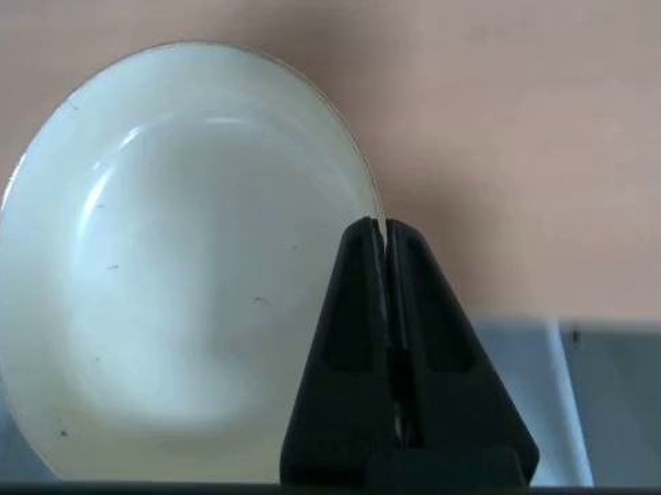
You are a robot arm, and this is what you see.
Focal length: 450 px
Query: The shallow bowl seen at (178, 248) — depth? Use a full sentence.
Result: The picture puts the shallow bowl seen at (178, 248) at a depth of 174 mm.
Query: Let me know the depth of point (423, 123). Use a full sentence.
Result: The picture puts point (423, 123) at a depth of 204 mm.
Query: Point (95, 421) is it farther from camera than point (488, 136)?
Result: no
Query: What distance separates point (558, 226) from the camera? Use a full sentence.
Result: The distance from the camera to point (558, 226) is 175 mm.
